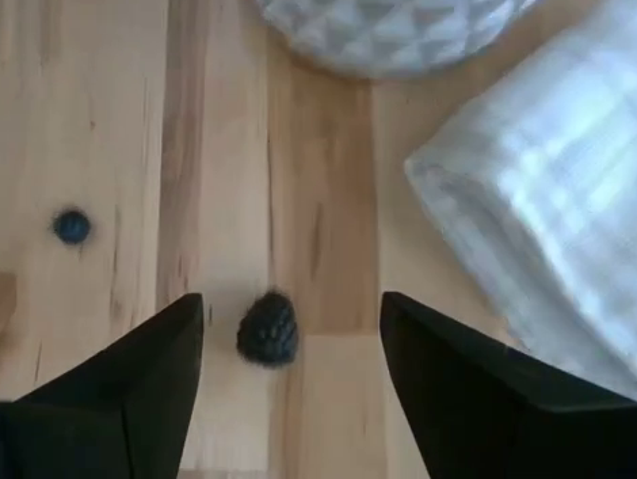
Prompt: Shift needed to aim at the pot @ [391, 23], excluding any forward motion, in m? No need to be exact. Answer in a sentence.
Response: The sideways and vertical offset from the gripper's axis to the pot is 0.03 metres to the right and 0.07 metres up.

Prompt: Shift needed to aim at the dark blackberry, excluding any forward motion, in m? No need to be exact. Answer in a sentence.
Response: The sideways and vertical offset from the gripper's axis to the dark blackberry is 0.01 metres to the left and 0.03 metres down.

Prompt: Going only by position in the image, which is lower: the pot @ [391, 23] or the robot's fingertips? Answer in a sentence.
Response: In the image, the robot's fingertips appear lower than the pot @ [391, 23].

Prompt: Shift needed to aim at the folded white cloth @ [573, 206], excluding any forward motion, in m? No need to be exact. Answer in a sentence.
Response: The sideways and vertical offset from the gripper's axis to the folded white cloth is 0.10 metres to the right and 0.01 metres up.

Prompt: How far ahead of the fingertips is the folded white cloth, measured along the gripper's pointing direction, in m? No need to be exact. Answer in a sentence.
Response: Counting only the direction the gripper points, the folded white cloth is ahead of the jaw tips by 0.05 metres.

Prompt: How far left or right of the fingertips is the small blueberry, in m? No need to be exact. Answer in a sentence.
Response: Centering the tool tip on the small blueberry calls for a sideways translation of 0.08 metres to the left.

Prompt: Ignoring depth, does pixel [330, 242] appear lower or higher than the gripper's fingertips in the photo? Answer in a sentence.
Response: Pixel [330, 242] is higher in the photo.

